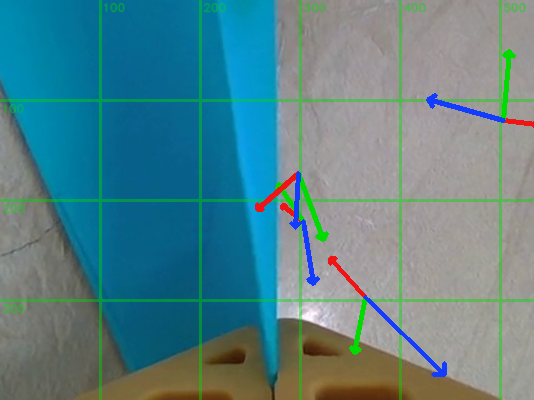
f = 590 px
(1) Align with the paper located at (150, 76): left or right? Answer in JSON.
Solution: {"result": "left"}
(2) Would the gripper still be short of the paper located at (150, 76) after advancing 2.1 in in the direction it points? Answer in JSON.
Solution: {"result": false}
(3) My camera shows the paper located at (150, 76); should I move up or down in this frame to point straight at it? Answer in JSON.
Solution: {"result": "up"}
